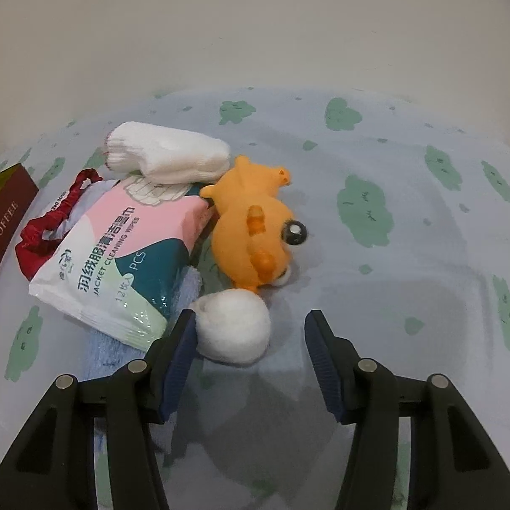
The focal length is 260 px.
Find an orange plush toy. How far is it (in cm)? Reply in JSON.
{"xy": [253, 224], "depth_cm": 11.6}
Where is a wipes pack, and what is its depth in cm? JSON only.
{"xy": [114, 258], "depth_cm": 11.2}
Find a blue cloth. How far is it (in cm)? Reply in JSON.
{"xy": [105, 351], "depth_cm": 10.2}
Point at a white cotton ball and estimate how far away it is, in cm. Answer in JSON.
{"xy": [234, 325], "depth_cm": 10.7}
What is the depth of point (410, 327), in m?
0.121
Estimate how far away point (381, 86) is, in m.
0.267
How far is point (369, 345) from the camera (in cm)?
12.1
